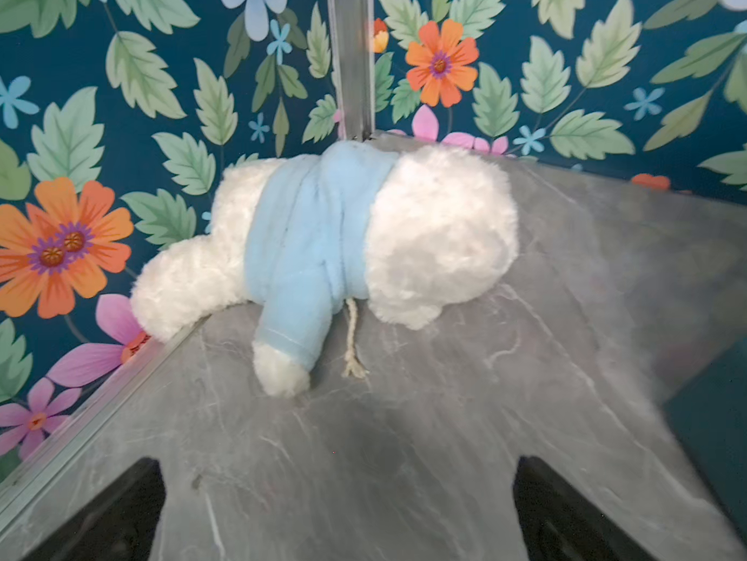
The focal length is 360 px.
the white plush toy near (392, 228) offset left or right of the jaws (mm; count right as positive) = 27
measured depth of the white plush toy (mm) = 206
Wrist image vertical direction from the gripper's centerline for the white plush toy = up
